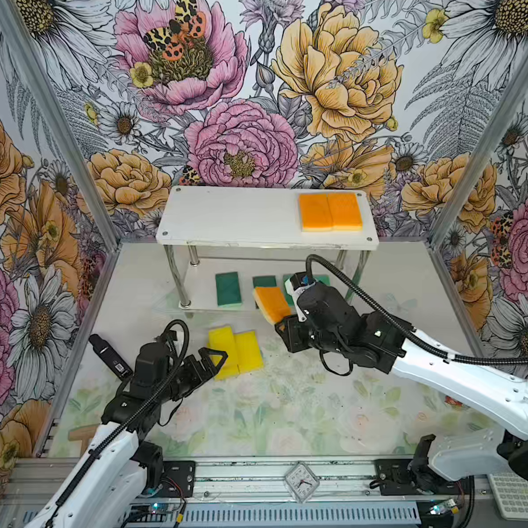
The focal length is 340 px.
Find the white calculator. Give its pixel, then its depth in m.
(510, 496), 0.717 m
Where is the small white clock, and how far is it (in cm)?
(300, 481), 73.5 cm
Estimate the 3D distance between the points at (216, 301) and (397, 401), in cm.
54.9
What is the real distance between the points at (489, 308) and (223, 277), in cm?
79.6
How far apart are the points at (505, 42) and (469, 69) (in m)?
0.083
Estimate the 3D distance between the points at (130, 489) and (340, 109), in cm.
100.4
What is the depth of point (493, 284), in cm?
98.5
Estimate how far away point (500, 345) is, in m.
0.951
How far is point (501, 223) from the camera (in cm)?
95.0
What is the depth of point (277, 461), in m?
0.787
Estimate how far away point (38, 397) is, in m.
0.858
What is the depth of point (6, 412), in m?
0.750
